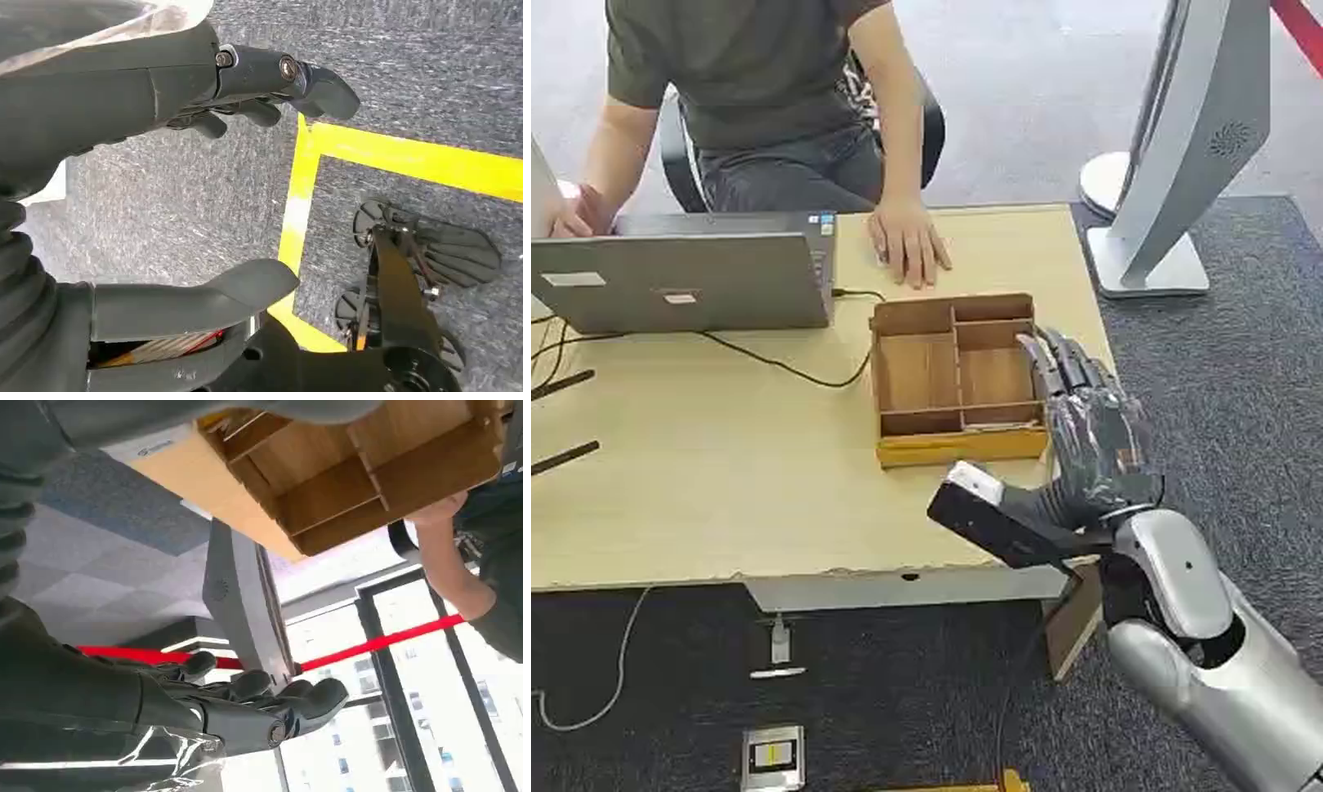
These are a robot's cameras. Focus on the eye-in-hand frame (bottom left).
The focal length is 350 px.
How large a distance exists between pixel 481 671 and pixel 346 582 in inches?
55.33

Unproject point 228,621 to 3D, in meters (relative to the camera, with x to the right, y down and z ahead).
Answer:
(-0.134, 0.104, 1.427)

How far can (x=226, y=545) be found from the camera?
149.9 centimetres

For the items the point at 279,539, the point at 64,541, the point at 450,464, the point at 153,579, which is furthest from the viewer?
the point at 153,579

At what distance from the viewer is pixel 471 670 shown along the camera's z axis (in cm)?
313.2

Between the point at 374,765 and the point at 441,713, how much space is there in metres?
0.788

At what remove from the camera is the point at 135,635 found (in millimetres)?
3498

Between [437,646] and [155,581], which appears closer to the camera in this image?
[155,581]

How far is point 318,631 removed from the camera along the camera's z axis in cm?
375.8

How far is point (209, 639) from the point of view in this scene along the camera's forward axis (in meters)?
3.373

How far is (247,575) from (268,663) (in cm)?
38.6

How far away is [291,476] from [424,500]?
128mm

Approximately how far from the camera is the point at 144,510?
1.718 metres

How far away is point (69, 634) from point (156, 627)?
0.764 meters

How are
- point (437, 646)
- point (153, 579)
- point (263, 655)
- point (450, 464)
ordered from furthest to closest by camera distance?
point (437, 646) → point (153, 579) → point (263, 655) → point (450, 464)

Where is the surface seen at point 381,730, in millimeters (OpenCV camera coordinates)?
(1127, 1269, 3332)

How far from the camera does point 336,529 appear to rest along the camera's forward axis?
362mm

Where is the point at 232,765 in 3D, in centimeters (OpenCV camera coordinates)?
(-25.1, 146.1, 302.1)

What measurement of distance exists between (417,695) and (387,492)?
334.8cm

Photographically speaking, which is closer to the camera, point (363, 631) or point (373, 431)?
point (373, 431)

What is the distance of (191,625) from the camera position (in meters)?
3.344

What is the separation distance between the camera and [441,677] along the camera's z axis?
3204 mm

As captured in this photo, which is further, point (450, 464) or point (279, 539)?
point (279, 539)
